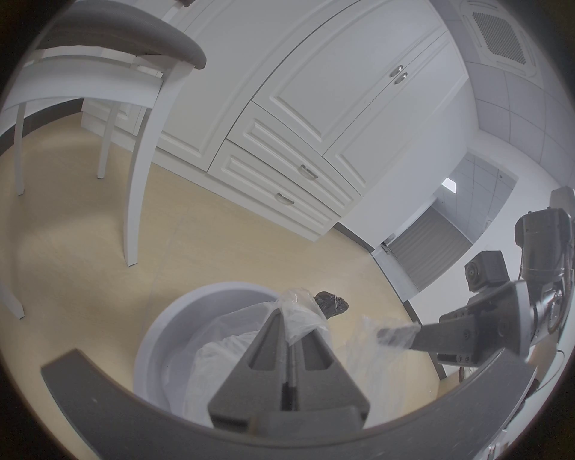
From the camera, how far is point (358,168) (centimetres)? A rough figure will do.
76 centimetres.

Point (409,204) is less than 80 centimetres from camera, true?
No.

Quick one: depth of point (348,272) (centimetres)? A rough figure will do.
112 centimetres.

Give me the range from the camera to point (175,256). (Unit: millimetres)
376 millimetres.

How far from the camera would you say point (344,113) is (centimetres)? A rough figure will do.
56 centimetres.

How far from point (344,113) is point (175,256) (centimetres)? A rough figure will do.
84 centimetres.

